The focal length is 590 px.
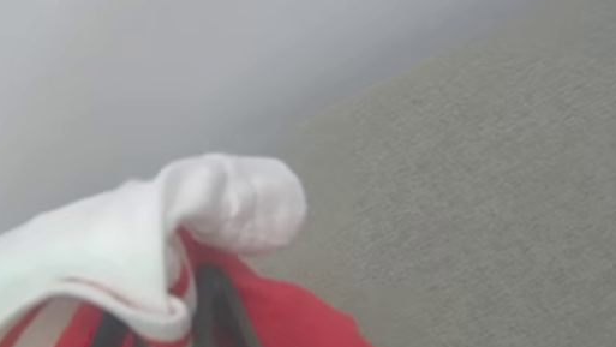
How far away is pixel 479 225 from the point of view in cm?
32.1

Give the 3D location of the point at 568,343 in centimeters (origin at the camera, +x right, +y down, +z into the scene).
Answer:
(11.3, 7.5, 27.3)

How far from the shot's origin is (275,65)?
523 mm

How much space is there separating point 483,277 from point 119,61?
308 mm

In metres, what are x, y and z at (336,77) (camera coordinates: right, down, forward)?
(0.023, -0.088, 0.565)

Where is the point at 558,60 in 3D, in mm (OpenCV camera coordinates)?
(147, -67, 391)

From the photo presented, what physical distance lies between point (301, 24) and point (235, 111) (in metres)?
0.093

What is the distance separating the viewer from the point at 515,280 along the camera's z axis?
0.297 m

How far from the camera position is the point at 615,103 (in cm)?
35.9

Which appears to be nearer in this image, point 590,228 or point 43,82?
point 590,228

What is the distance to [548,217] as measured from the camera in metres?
0.317

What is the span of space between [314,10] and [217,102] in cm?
10.9

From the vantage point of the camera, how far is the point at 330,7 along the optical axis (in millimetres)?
509

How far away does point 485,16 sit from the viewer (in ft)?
1.958

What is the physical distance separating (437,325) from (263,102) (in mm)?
308

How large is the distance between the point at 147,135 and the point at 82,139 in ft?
0.188

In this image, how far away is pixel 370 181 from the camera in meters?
0.357

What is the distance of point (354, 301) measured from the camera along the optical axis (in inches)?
11.97

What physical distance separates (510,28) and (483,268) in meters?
0.189
